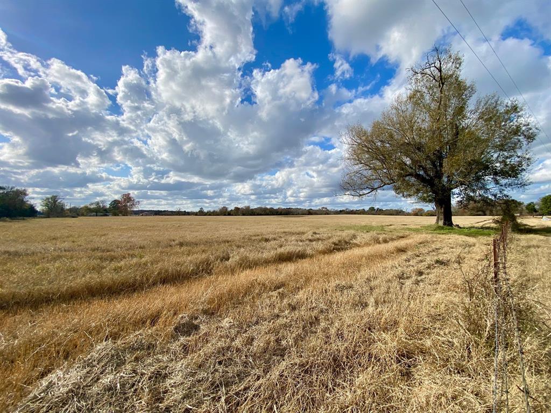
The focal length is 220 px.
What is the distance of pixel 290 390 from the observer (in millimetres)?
2729

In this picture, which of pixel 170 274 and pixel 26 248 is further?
pixel 26 248

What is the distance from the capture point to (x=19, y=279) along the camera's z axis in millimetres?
6785

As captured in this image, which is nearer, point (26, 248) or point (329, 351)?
point (329, 351)

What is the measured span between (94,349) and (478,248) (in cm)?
1577

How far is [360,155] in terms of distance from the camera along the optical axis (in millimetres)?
21594

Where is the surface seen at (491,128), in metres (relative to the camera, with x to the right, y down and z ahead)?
(16.32, -5.92, 16.59)

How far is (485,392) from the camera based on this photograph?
8.13 feet

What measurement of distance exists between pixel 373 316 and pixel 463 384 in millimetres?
1749

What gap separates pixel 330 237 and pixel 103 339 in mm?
16138

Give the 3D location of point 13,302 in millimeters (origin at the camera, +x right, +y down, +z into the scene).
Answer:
(-6971, 2553, 5836)

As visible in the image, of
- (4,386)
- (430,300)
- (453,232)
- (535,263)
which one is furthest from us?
(453,232)

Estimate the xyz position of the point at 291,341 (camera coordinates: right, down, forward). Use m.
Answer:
(0.27, 2.26, 3.67)

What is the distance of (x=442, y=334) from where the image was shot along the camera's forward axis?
3.47m

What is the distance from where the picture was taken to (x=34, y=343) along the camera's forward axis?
11.9ft

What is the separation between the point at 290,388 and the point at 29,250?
15120 mm

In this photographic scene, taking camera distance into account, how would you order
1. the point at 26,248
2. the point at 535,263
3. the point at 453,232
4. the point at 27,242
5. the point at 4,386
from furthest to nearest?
the point at 453,232 > the point at 27,242 > the point at 26,248 > the point at 535,263 > the point at 4,386

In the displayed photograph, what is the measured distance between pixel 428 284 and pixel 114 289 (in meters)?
9.73

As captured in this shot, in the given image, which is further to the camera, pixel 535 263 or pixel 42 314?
pixel 535 263

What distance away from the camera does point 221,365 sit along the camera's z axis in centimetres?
318

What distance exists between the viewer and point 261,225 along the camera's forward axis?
1421 inches

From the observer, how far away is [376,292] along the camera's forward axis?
5.66m

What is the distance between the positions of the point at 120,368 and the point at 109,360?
274 mm
